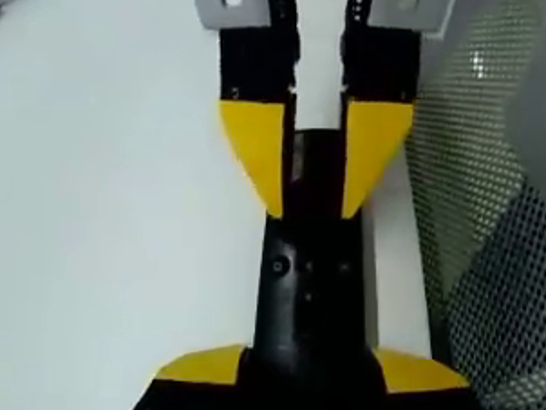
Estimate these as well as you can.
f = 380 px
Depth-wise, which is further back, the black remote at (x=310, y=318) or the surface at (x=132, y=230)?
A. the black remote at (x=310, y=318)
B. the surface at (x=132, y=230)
B
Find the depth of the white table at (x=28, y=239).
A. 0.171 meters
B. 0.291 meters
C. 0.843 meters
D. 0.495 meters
A
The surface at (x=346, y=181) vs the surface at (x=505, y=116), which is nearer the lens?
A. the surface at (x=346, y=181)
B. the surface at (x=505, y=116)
A
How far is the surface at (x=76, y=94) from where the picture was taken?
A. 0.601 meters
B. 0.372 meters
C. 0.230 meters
C
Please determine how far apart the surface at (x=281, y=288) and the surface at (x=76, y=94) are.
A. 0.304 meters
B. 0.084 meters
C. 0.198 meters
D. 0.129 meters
C
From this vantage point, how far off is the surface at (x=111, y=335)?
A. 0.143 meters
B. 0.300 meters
A
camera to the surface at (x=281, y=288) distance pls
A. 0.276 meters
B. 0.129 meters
B
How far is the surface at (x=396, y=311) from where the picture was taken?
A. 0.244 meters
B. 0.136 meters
B
